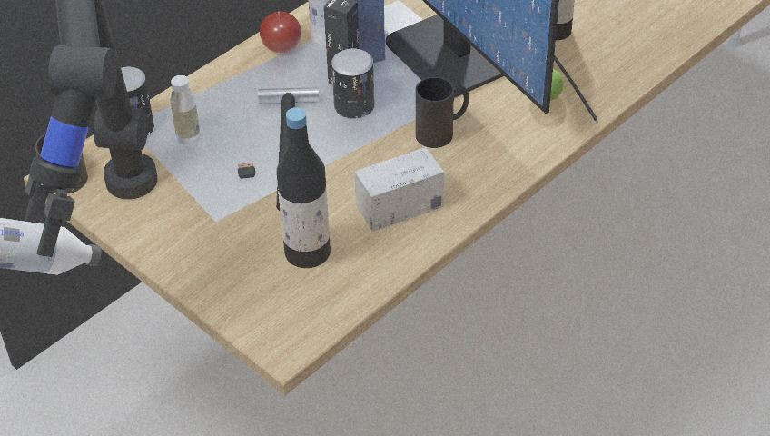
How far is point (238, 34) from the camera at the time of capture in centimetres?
309.2

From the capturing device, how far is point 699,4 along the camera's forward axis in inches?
107.34

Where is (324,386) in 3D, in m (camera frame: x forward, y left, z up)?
(3.056, 0.134, -0.373)

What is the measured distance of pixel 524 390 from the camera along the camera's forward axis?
3.04 m

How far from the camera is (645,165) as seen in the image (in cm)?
353.2

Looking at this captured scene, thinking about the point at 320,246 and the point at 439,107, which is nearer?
the point at 320,246

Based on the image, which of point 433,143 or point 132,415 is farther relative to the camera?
point 132,415

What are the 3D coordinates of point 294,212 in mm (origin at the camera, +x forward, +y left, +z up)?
(2162, 142, 9)

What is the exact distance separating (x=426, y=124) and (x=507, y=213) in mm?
213

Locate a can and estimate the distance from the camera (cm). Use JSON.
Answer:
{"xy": [353, 84], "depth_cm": 244.2}

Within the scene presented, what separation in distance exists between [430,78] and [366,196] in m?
0.28

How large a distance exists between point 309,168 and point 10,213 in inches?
38.59

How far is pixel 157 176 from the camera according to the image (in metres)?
2.40

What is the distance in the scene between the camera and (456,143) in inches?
96.75

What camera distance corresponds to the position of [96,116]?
2.28 m

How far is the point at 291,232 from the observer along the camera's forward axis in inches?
86.64

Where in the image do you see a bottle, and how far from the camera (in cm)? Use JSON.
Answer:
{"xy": [302, 197], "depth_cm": 213.7}

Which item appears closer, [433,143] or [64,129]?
[64,129]

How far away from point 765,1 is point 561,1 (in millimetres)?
454
